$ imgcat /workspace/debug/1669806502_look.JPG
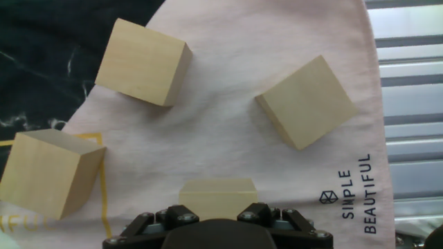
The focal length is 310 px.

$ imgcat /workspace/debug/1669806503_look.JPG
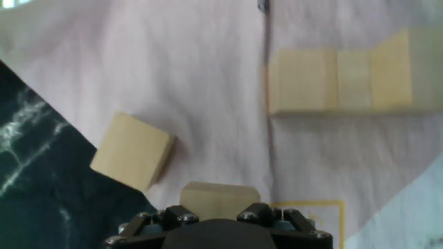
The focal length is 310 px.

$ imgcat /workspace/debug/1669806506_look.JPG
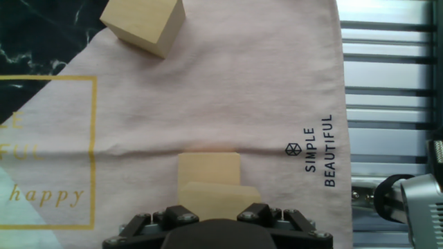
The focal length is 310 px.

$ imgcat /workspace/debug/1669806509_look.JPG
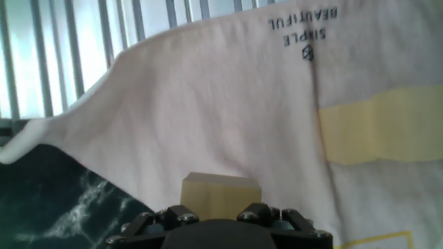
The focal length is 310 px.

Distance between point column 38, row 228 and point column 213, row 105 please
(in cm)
25.0 cm.
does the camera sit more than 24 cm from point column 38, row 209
Yep.
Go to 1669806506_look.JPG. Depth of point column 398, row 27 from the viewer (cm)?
38.2 cm.
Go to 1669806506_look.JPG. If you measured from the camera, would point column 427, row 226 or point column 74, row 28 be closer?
Point column 427, row 226.
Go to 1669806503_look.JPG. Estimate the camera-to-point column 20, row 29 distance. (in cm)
36.2 cm.
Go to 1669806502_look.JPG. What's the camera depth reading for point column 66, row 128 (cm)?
32.2 cm.
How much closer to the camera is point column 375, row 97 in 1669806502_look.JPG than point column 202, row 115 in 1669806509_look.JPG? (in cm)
5.6 cm.
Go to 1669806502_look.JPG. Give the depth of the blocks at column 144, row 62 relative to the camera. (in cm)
26.1 cm.
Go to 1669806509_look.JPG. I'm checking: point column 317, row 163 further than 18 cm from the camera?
Yep.
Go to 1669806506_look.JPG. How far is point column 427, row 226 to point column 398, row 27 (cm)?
28.5 cm.
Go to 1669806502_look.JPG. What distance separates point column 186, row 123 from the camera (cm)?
32.1 cm.
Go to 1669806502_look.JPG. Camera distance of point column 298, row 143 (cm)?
26.4 cm.
